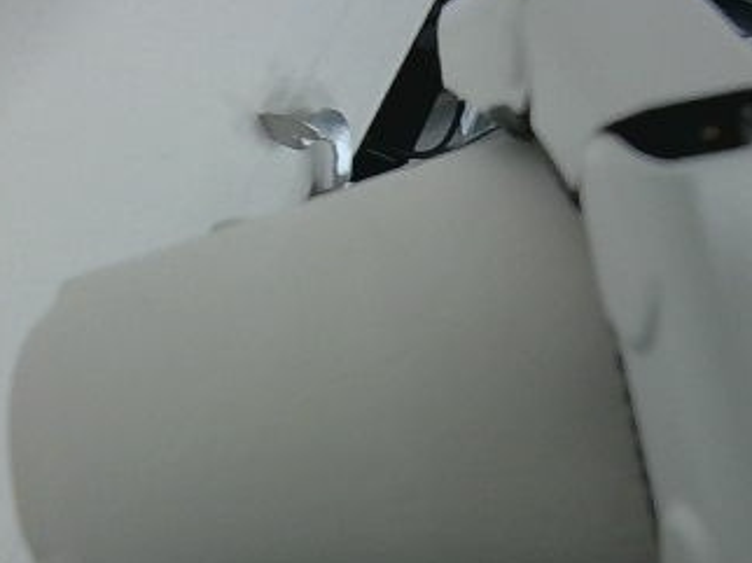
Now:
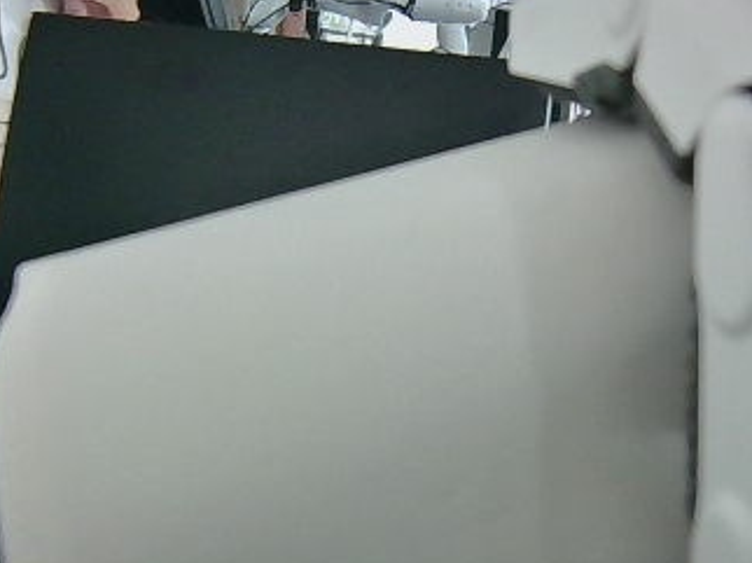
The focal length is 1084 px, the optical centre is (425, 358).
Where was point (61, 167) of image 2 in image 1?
hidden
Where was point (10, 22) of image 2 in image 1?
hidden
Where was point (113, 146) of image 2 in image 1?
hidden
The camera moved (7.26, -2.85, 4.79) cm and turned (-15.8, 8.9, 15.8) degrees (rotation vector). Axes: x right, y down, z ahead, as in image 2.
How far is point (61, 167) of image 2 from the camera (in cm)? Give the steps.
Same point in image 1: hidden, so can't triangulate
Estimated depth ≈ 63.6 cm
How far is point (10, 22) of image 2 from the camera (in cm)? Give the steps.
Same point in image 1: hidden, so can't triangulate
Estimated depth ≈ 93.8 cm
